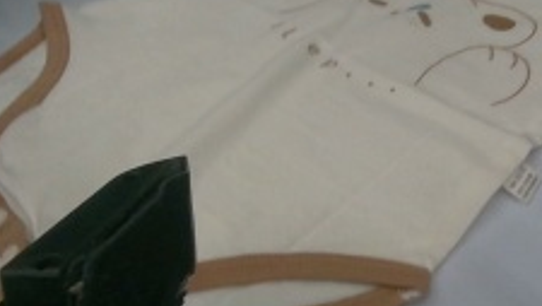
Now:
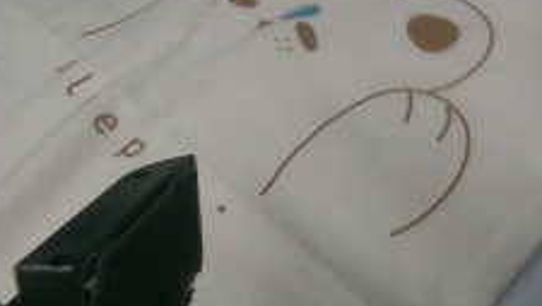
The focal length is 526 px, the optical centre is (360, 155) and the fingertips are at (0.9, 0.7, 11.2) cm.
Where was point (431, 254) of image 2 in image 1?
[515, 112]
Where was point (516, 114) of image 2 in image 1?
out of view
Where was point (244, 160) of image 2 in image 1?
[400, 69]
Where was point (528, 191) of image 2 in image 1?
out of view
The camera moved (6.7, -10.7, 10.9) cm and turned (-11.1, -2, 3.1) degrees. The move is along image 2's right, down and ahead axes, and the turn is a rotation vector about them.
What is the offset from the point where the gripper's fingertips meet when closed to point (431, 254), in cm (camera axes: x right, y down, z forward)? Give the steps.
Same point in image 1: (515, 112)
Lens distortion: small
Without the rotation = (515, 112) rotated by (11.1, 2, -3.1) degrees = (536, -4)
Parallax in y = -4 - 254 = -258 px
Pixels from centre = -4 - 155 = -159 px
Depth = (focal length × move down - pixels from centre × move ahead) / parallax = (526 × (-10.7) - (-159) × 10.9) / (-258) = (-5628.2 - (-1733.1)) / (-258) = -3895.1 / (-258) = 15.1 cm
Right of the camera = (x - centre x) × depth / focal length = (431 - 360) × 15.1 / 526 = 2.0 cm
Down from the camera = (y - centre y) × depth / focal length = (254 - 155) × 15.1 / 526 = 2.8 cm
From the fingertips = (right, down, depth) - fingertips = (2.0, 2.8, 15.1) - (0.9, 0.7, 11.2) = (1.1, 2.1, 3.9) cm
If I closed now, would that point be between the fingertips? no
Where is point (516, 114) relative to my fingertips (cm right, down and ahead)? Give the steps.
Same point in image 1: out of view, so can't triangulate
Depth by eye ≈ 17.8 cm
Right of the camera = (x - centre x) × depth / focal length = (516 - 360) × 17.8 / 526 = 5.3 cm
Down from the camera = (y - centre y) × depth / focal length = (114 - 155) × 17.8 / 526 = -1.4 cm
From the fingertips = (right, down, depth) - fingertips = (5.3, -1.4, 17.8) - (0.9, 0.7, 11.2) = (4.4, -2.1, 6.6) cm
If I closed now, would that point be between the fingertips? no
